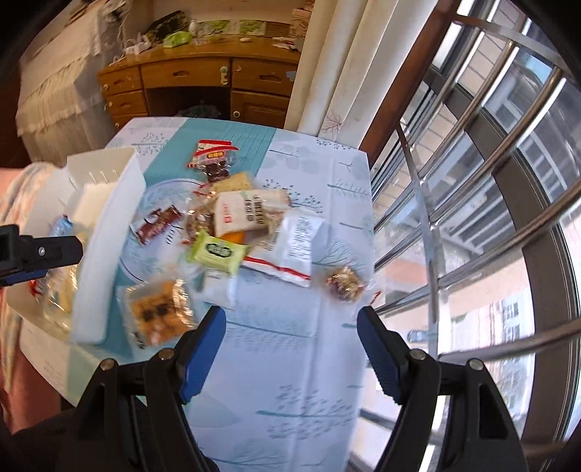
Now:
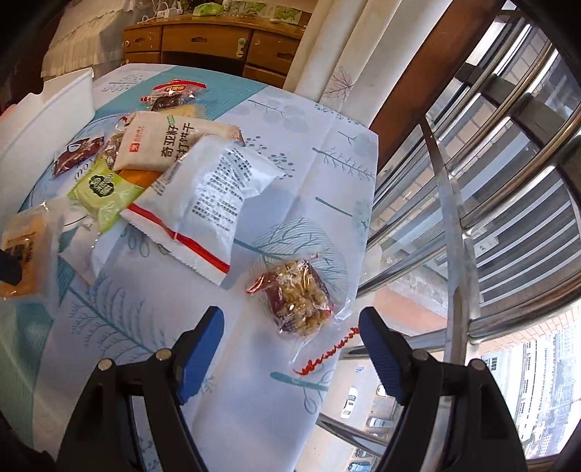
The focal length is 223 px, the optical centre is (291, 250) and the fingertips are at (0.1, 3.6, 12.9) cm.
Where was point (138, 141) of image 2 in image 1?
[229, 215]
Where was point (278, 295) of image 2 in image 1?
[338, 284]
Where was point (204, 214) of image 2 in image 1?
[295, 255]
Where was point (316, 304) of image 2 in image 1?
[357, 284]
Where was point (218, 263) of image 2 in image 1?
[305, 277]
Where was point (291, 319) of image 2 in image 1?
[348, 294]
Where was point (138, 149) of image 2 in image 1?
[231, 220]
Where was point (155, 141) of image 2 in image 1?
[240, 212]
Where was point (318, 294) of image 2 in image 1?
[357, 280]
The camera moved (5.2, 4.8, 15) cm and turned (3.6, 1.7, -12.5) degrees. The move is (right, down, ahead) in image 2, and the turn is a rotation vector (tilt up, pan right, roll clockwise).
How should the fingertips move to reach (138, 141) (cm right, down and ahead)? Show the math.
In image 1: (229, 215)
Lens distortion: too large to triangulate
Depth by eye ~ 14.6 cm
Right of the camera ~ -13.6 cm
Down from the camera ~ -9.7 cm
Offset = (right, down, depth) - fingertips = (-13.6, -9.7, 14.6) - (0.1, 3.6, 12.9) = (-13.7, -13.3, 1.7) cm
Is that point where the fingertips would close? no
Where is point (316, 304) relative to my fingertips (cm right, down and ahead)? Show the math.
In image 1: (357, 284)
Lens distortion: too large to triangulate
Depth by eye ~ 14.7 cm
Right of the camera = (x - centre x) * depth / focal length = (316 - 291) * 14.7 / 223 = 1.6 cm
Down from the camera = (y - centre y) * depth / focal length = (304 - 250) * 14.7 / 223 = 3.6 cm
Offset = (right, down, depth) - fingertips = (1.6, 3.6, 14.7) - (0.1, 3.6, 12.9) = (1.5, 0.0, 1.8) cm
Is that point where the fingertips would close? no
